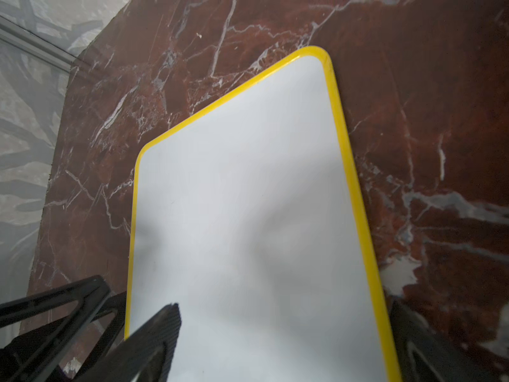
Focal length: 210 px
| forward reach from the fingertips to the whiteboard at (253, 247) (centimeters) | 4.6 |
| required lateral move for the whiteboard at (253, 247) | left |
